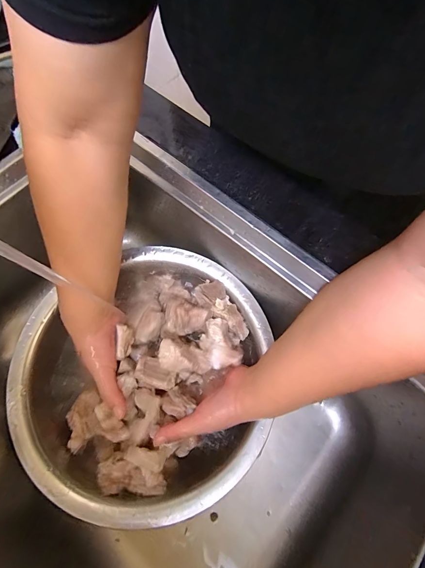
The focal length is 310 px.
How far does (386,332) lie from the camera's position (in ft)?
0.724

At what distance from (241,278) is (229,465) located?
8.26 inches

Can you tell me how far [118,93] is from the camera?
247 mm

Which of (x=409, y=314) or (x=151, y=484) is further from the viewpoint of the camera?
(x=151, y=484)

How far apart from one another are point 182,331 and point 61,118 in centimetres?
24.8

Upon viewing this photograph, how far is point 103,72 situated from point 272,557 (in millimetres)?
514

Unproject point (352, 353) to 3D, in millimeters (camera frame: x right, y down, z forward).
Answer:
(109, 54, 240)

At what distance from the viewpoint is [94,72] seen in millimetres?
221

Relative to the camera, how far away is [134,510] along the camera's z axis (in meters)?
0.320

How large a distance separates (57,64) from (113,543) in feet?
1.624

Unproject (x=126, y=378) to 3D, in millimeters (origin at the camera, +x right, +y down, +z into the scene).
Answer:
(-97, 106, 351)

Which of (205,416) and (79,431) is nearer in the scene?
(205,416)

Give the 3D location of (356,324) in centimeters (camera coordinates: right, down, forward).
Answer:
(11.2, 3.2, 23.9)

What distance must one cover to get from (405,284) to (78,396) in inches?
15.25

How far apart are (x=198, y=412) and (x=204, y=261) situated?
0.181 metres

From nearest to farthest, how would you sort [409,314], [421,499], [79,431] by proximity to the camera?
[409,314] < [421,499] < [79,431]

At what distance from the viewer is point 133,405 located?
0.367m

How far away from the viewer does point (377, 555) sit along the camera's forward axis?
0.314m

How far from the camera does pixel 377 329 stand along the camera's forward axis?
0.226 metres

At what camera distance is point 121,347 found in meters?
0.359

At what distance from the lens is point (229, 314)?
38.2 centimetres

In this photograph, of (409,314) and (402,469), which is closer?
(409,314)

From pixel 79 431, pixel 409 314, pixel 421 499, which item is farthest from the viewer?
pixel 79 431
